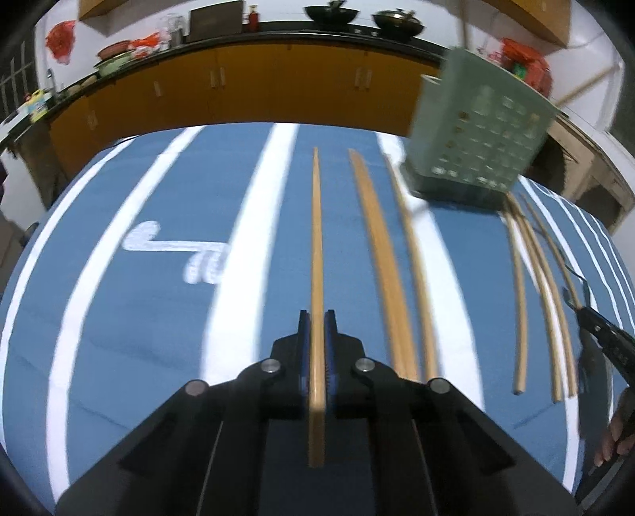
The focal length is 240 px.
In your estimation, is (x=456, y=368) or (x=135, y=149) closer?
(x=456, y=368)

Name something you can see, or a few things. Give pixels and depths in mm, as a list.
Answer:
- pale green perforated utensil holder (480, 134): 153 mm
- wooden chopstick (316, 246): 162 mm

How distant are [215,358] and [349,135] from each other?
28.3 cm

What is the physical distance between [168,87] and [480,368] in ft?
5.495

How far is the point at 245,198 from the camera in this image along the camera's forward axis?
0.193m

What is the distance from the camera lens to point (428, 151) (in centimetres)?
17.8

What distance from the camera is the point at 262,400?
63 mm

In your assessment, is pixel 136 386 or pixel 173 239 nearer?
pixel 136 386

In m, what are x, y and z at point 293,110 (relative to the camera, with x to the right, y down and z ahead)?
(-0.130, -0.823, 1.170)

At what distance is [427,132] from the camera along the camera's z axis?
0.567 ft

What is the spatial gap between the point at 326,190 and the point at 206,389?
179mm

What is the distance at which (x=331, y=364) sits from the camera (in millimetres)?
81

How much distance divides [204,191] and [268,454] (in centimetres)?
20.4

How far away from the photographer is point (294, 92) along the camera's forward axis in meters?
1.079

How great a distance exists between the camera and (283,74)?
0.991m

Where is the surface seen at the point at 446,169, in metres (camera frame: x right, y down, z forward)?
(0.118, -0.081, 0.189)

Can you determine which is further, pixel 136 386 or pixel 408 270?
pixel 408 270

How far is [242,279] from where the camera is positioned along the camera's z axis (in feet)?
0.481
